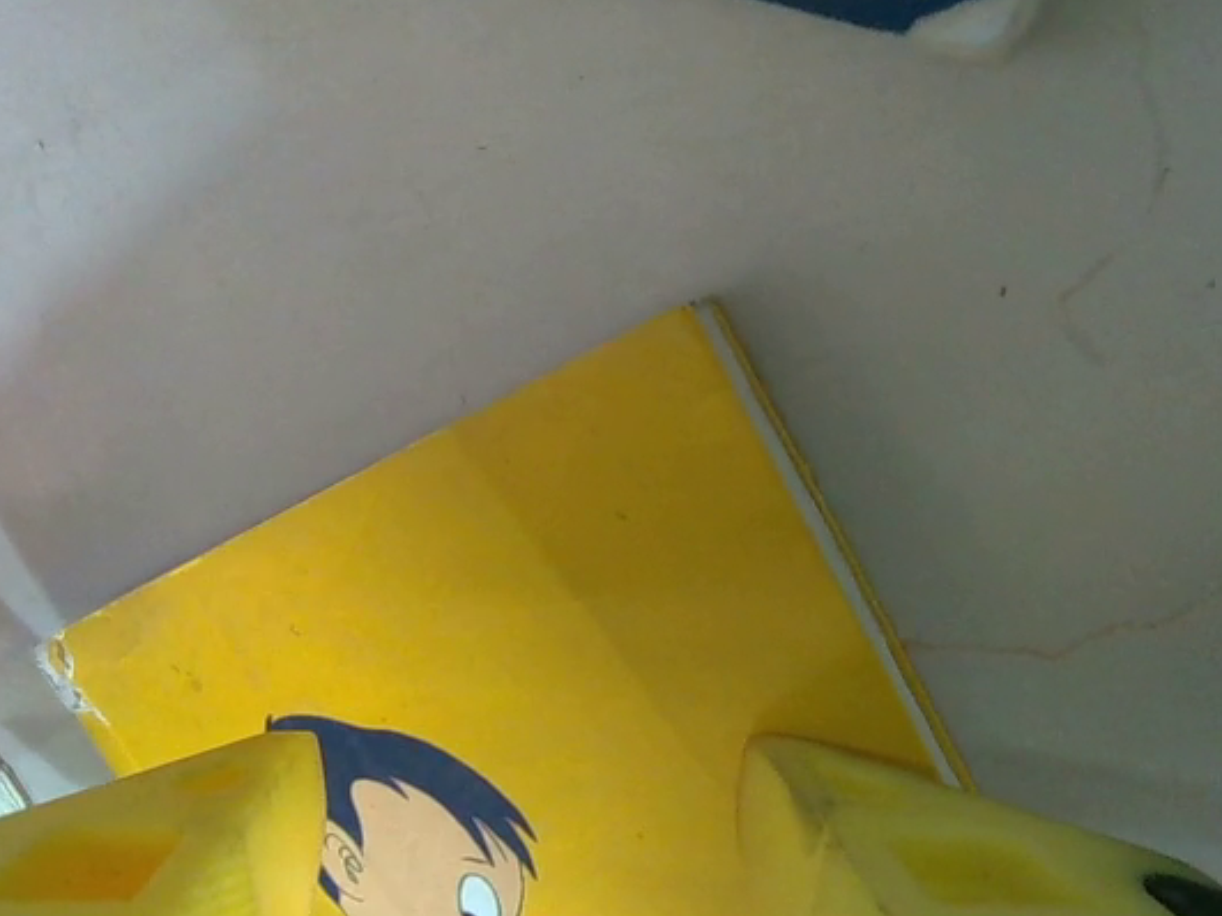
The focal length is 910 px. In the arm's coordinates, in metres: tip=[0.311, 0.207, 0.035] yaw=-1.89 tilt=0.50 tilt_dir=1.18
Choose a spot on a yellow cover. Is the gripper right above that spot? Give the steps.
Yellow cover: pixel (587, 590)
Going straight down, the gripper lands at: (591, 704)
Gap right in the picture ≈ -0.002 m
Gap up in the picture ≈ 0.015 m
Picture right, in the arm's axes = (cos(yaw), sin(yaw)) = (cos(-1.89), sin(-1.89)) = (-0.314, -0.949)
Picture up, in the arm's axes = (-sin(yaw), cos(yaw)) = (0.949, -0.314)
Move = gap right × picture right + gap up × picture up = -0.002 × (-0.314, -0.949) + 0.015 × (0.949, -0.314) = (0.015, -0.003) m
New position = tip + move = (0.311, 0.207) + (0.015, -0.003) = (0.326, 0.204) m
Length of the move = √(0.015² + (-0.003)²) = 0.015 m
Lined up (within 0.02 m)? 0.015 < 0.02, so yes
